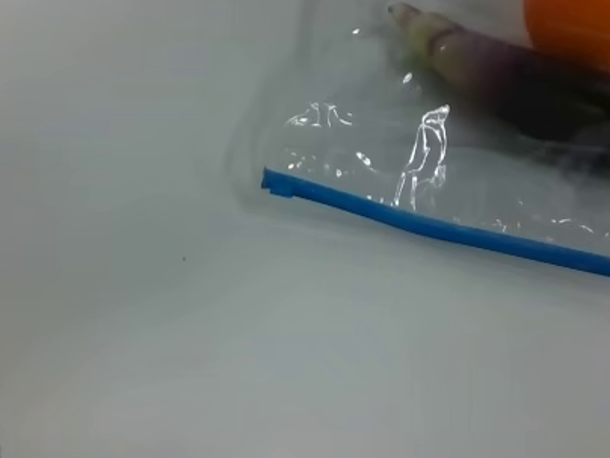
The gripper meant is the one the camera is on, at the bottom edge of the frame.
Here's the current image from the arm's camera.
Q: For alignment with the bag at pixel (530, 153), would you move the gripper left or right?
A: Right
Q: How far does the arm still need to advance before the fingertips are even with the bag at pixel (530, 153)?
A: 0.330 metres
